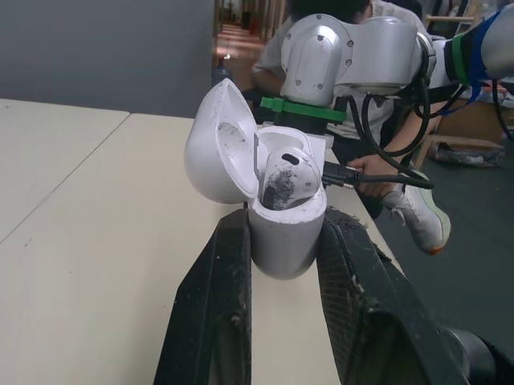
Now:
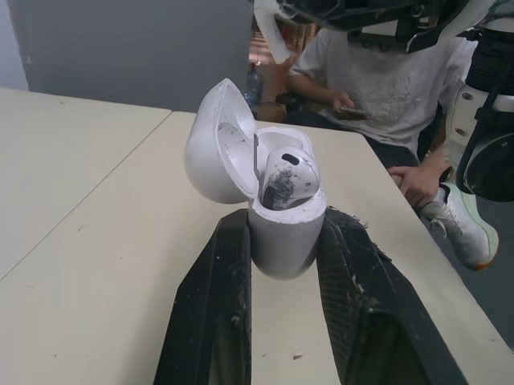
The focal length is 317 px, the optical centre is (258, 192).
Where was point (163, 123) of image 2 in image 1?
[121, 125]
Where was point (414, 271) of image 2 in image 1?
hidden
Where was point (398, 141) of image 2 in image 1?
[361, 135]
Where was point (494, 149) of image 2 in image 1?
moved
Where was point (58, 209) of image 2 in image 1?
[6, 223]
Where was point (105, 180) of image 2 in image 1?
[58, 189]
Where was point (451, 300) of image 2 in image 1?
hidden
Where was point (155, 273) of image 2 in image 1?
[111, 282]
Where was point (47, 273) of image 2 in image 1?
out of view
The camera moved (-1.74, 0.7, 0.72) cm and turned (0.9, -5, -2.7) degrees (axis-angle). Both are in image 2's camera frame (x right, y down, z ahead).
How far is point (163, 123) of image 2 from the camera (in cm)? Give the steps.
Same point in image 1: (121, 125)
Lens distortion: small
With the camera's turn undone = (121, 125) rotated by (-0.9, 5, 2.7) degrees = (156, 127)
Disparity in x = 156 − 163 = -7 px, too small to triangulate
Estimated depth ≈ 59.4 cm
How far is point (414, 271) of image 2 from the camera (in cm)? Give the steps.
Same point in image 1: hidden, so can't triangulate
Estimated depth ≈ 30.8 cm
